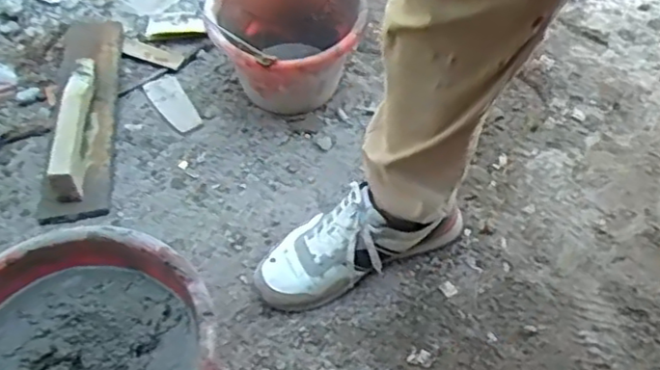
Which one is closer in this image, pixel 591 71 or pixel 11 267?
pixel 11 267

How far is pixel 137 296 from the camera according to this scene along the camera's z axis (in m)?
0.706

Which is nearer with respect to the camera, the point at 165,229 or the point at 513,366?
the point at 513,366

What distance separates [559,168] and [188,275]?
56.2cm

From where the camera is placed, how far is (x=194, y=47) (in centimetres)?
121.1

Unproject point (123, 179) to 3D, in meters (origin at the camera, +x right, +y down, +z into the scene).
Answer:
(-0.314, -0.008, 1.023)

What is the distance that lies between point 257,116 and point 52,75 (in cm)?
40.0

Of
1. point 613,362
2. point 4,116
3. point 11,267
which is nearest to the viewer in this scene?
point 11,267

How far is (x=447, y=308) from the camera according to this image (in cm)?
84.8

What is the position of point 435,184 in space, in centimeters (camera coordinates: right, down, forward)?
(11.8, -0.1, 75.2)

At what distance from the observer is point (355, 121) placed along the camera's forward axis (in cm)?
105.3

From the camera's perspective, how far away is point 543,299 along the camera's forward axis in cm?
84.0

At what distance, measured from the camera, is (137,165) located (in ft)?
3.431

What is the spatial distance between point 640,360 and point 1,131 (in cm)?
99.0

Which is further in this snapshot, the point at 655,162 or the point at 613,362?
the point at 655,162

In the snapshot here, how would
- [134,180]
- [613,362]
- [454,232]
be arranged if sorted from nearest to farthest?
[613,362], [454,232], [134,180]

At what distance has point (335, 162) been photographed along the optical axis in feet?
3.313

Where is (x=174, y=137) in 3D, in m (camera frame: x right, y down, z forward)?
(-0.246, -0.075, 1.064)

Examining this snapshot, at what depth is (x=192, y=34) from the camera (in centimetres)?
126.5

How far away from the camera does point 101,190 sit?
3.293ft

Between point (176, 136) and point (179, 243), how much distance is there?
20.9 cm

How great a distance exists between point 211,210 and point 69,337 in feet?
1.054

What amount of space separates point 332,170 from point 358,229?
0.213 meters
